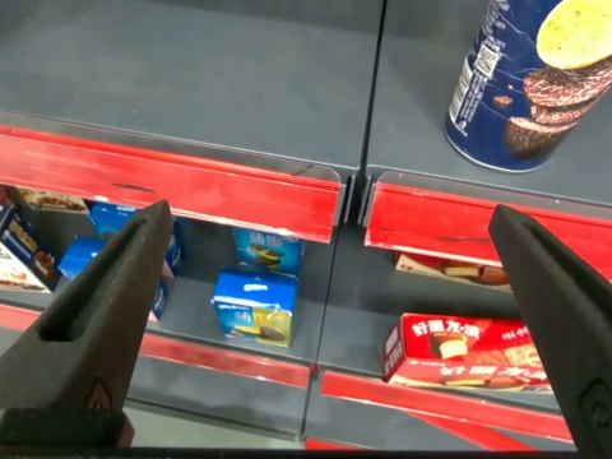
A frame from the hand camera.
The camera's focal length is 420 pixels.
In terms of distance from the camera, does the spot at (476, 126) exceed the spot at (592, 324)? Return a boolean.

true

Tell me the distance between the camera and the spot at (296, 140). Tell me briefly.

Looks like 24.4 cm.

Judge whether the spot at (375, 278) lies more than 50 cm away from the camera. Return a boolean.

true

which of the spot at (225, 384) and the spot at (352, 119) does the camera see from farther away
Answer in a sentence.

The spot at (225, 384) is the more distant one.

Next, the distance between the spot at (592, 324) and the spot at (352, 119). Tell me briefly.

approx 19.5 cm

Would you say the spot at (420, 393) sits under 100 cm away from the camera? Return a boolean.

true

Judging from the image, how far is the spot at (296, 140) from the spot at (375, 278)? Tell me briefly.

Close to 41.9 cm.

